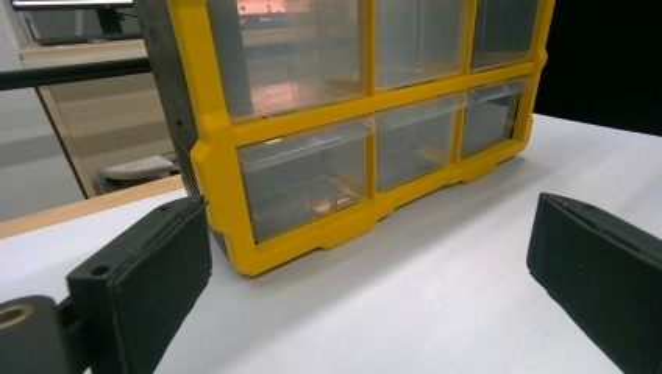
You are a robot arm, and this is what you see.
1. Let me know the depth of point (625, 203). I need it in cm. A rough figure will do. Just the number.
33
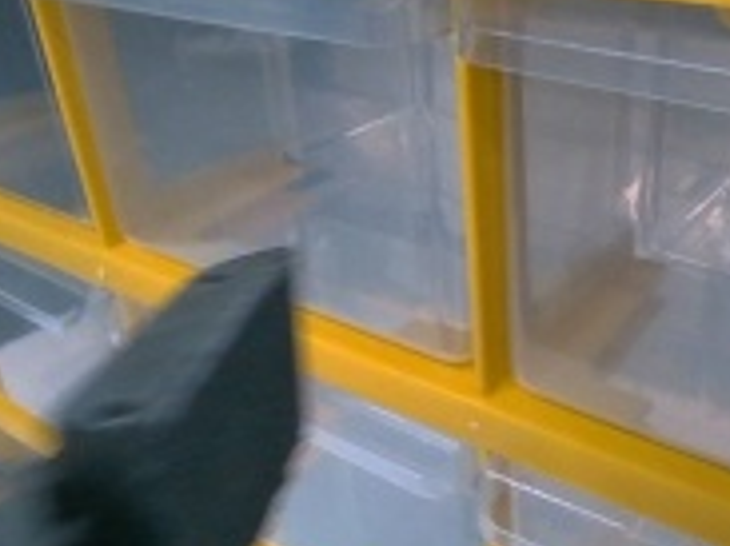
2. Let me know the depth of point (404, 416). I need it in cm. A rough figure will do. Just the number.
19
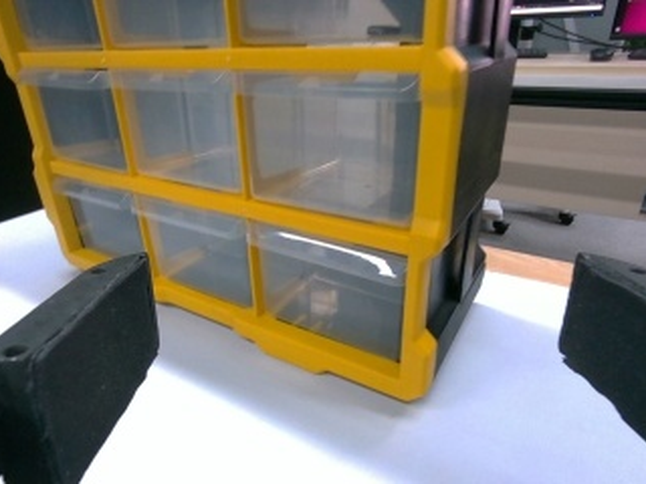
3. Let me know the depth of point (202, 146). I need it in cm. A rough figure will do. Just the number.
30
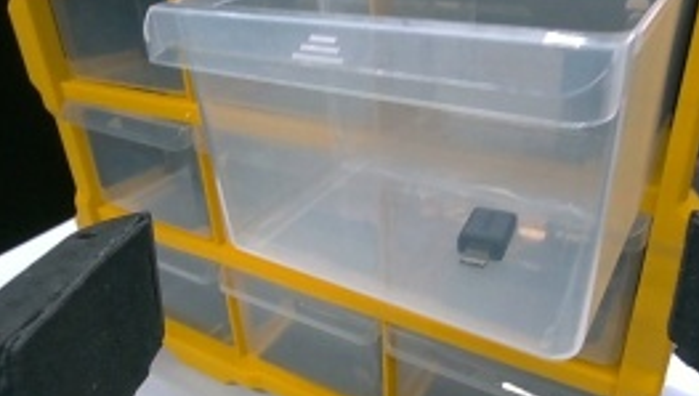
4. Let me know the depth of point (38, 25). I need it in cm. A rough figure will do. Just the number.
37
